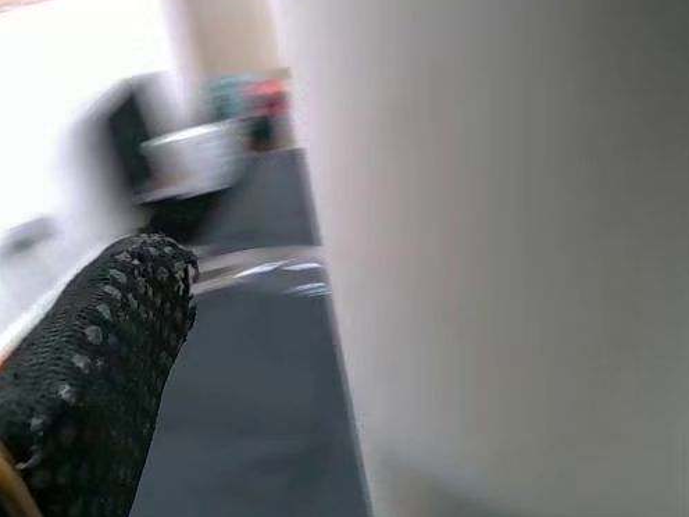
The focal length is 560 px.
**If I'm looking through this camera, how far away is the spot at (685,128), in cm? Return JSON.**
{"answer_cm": 6.5}

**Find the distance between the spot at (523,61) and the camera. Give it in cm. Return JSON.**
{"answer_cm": 6.5}

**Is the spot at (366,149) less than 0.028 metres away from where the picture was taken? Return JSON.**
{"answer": false}

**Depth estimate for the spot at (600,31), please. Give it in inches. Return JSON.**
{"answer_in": 2.4}

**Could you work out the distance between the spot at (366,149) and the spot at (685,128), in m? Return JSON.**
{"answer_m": 0.036}

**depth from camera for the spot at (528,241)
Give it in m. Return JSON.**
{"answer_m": 0.054}

